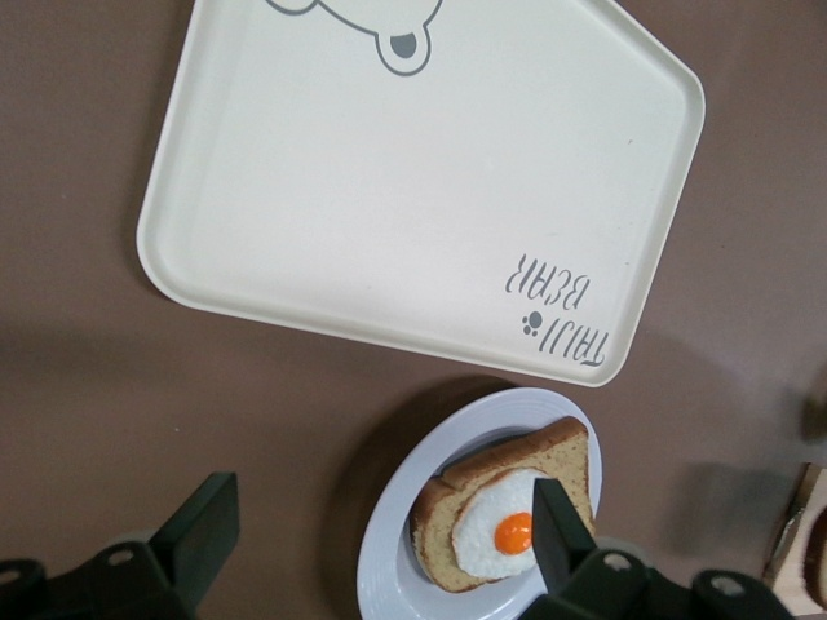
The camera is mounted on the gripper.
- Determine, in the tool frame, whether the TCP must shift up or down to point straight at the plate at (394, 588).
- down
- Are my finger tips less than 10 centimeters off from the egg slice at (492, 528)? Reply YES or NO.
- NO
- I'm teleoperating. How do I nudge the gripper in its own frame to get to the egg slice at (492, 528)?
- 6.3 centimeters to the right; 10.3 centimeters down; 17.6 centimeters forward
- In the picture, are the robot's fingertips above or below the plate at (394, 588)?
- above
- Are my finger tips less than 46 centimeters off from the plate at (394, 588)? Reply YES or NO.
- YES
